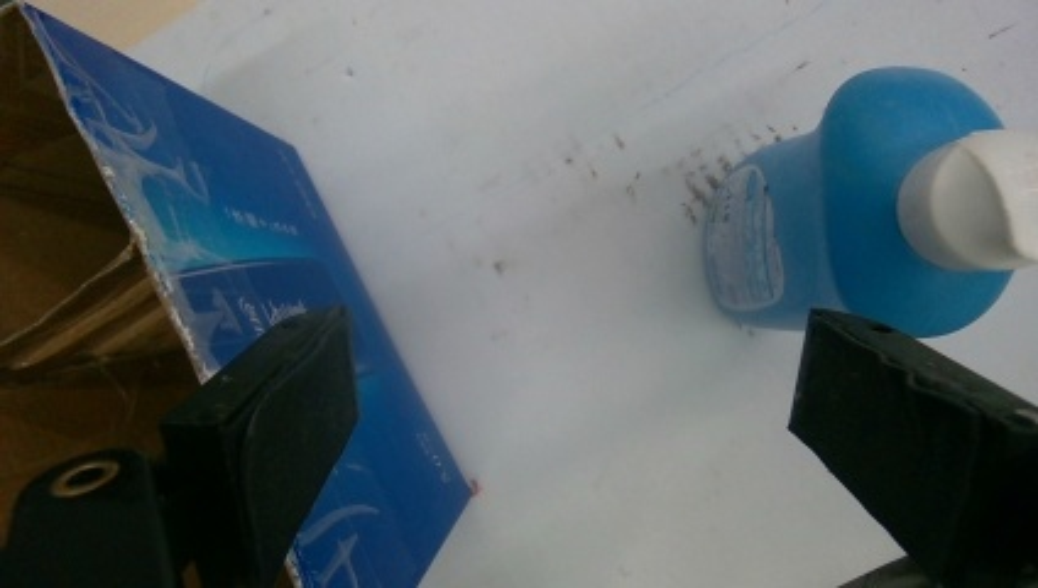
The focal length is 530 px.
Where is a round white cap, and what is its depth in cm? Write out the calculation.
Location: (968, 199)
Edge pixels: (968, 135), (968, 268)
Size in pixels = 268 − 135 = 133 px
True size ≈ 3.1 cm
Distance = focal length × true size / size in pixels = 530 × 3.1 / 133 = 12.4 cm
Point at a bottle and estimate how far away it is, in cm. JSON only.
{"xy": [875, 216], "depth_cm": 14.4}
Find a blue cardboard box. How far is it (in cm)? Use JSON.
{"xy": [236, 238], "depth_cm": 21.7}
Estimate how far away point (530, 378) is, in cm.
32.1
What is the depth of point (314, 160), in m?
0.335
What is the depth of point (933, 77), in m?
0.156
